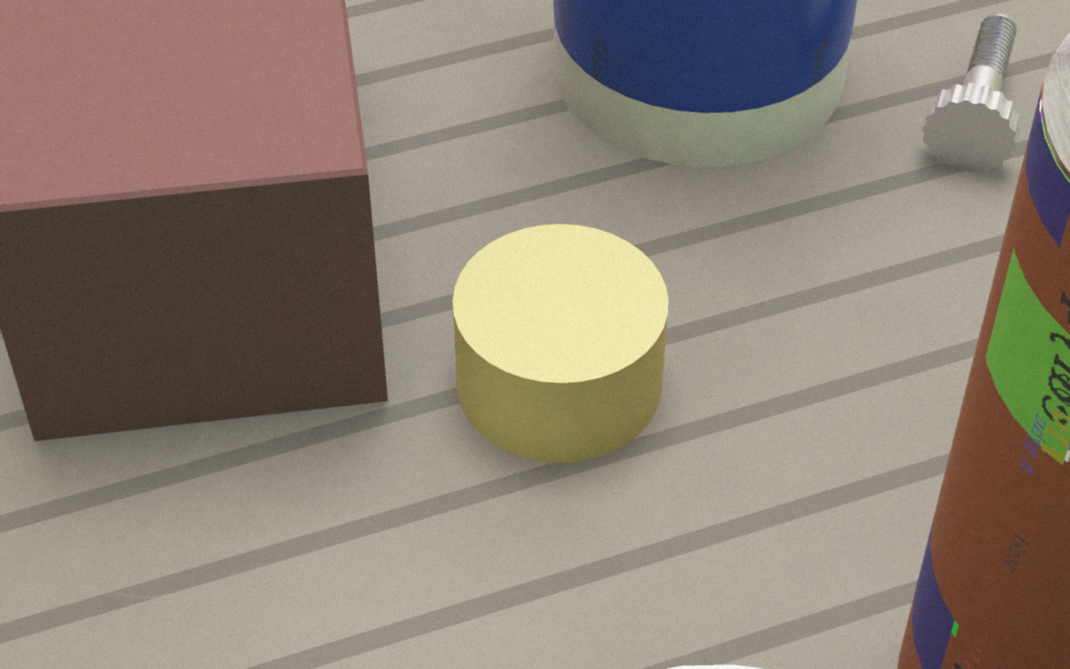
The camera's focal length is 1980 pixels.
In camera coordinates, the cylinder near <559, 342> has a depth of 35.0 centimetres.
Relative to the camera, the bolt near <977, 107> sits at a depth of 39.8 centimetres.
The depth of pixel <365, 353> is 35.8 centimetres.
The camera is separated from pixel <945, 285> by 39.0 centimetres.
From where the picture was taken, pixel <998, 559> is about 26.9 centimetres away.
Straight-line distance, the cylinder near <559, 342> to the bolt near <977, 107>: 10.8 centimetres.
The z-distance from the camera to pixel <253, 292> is 34.2 centimetres.
